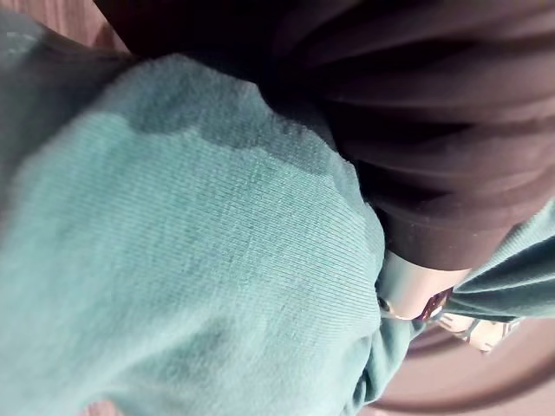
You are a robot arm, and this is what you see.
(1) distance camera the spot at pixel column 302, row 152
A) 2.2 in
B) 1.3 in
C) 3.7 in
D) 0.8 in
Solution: A)
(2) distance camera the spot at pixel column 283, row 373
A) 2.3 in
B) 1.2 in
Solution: A)
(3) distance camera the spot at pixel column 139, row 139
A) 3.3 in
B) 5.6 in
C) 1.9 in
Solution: C)
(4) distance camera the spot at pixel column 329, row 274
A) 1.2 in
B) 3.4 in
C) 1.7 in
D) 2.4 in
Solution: D)
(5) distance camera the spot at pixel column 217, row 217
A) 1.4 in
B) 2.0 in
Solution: B)
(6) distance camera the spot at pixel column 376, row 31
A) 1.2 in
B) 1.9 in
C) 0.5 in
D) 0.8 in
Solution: B)
